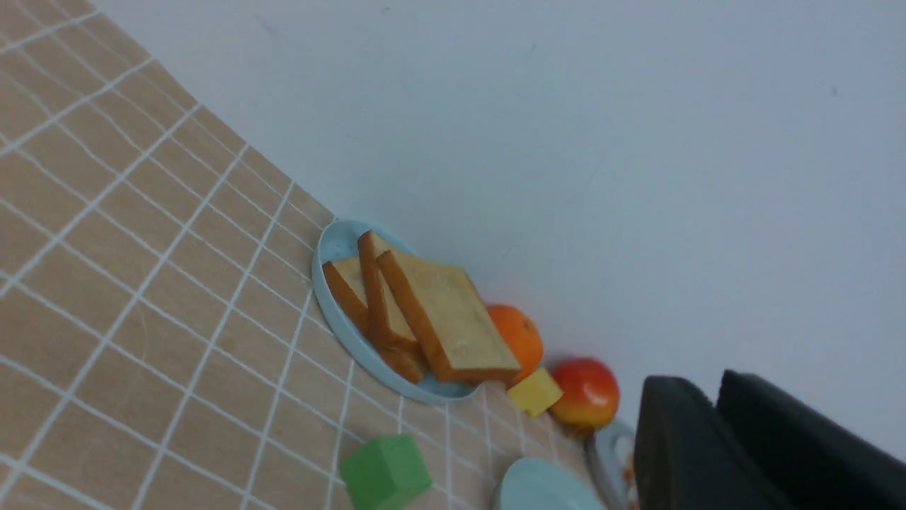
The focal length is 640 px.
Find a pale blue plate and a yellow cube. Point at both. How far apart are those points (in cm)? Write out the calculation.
Pale blue plate: at (539, 487), depth ≈ 53.1 cm
Yellow cube: at (536, 394), depth ≈ 60.8 cm
Offset across the image ≈ 6.2 cm
Depth offset = 60.8 - 53.1 = 7.7 cm
Straight-line distance = √(offset across the image² + depth offset²) = √(6.2² + 7.7²) = 9.9 cm
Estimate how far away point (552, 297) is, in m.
0.641
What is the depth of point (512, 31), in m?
0.504
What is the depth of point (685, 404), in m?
0.102
